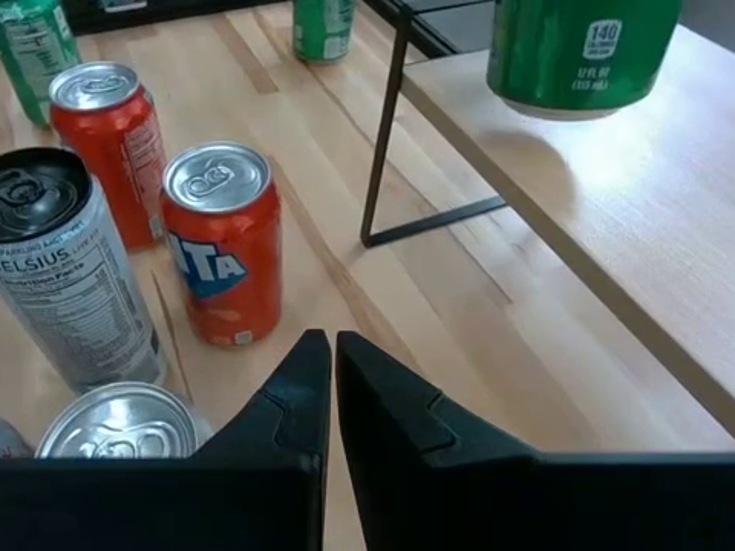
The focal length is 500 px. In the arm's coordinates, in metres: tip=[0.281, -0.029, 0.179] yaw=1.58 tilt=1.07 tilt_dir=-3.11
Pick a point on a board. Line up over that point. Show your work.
Board: at (604, 215)
Where the gripper would land: below the image
Gap right in the image: about 0.116 m
Gap up in the image: about 0.096 m
Image right, in the arm's axes = (cos(yaw), sin(yaw)) = (cos(1.58), sin(1.58)) = (-0.009, 1.000)
Image up, in the arm's axes = (-sin(yaw), cos(yaw)) = (-1.000, -0.009)
Move = gap right * image right + gap up * image up = 0.116 * (-0.009, 1.000) + 0.096 * (-1.000, -0.009) = (-0.097, 0.115) m
Goal = tip + move = (0.281, -0.029) + (-0.097, 0.115) = (0.184, 0.086) m
Length of the move = sqrt((-0.097)^2 + 0.115^2) = 0.150 m
Lined up to begin with (within 0.02 m)? 0.150 >= 0.02, so no
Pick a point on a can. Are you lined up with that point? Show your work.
Can: at (581, 55)
Where the gripper would land: below the image
Gap right in the image: about 0.101 m
Gap up in the image: about 0.134 m
Image right, in the arm's axes = (cos(yaw), sin(yaw)) = (cos(1.58), sin(1.58)) = (-0.009, 1.000)
Image up, in the arm's axes = (-sin(yaw), cos(yaw)) = (-1.000, -0.009)
Move = gap right * image right + gap up * image up = 0.101 * (-0.009, 1.000) + 0.134 * (-1.000, -0.009) = (-0.135, 0.100) m
Goal = tip + move = (0.281, -0.029) + (-0.135, 0.100) = (0.146, 0.071) m
Length of the move = sqrt((-0.135)^2 + 0.100^2) = 0.168 m
Lined up (within 0.02 m)? 0.168 >= 0.02, so no
